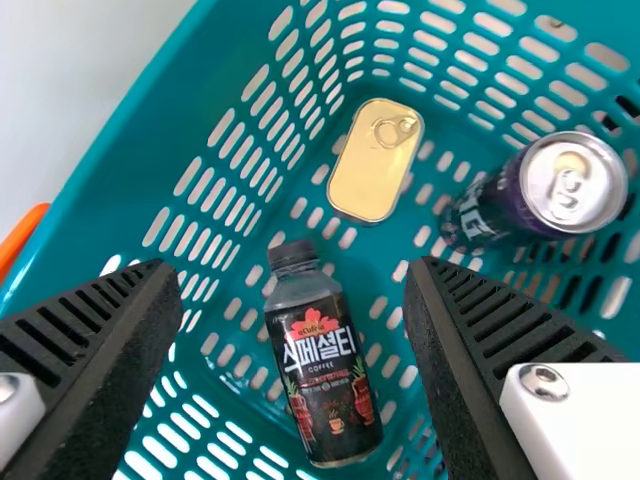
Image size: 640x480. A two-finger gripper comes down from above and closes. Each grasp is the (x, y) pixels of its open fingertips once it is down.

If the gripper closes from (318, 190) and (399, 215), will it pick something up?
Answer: Yes

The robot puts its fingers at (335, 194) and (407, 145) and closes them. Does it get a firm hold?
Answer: No

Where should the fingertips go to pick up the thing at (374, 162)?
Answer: [[330, 154], [413, 185]]

